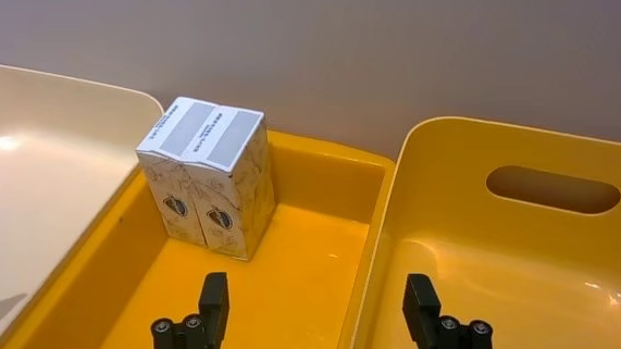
1. Tell me how wide the cartons is. Reply in plain English.
Side to side, the width of the cartons is about 0.100 m.
2. How far apart, point to point, are the taller yellow bin seen at (x=507, y=266) and the cartons seen at (x=207, y=175)? Reply in plain English.
From the taller yellow bin to the cartons it is 0.233 m.
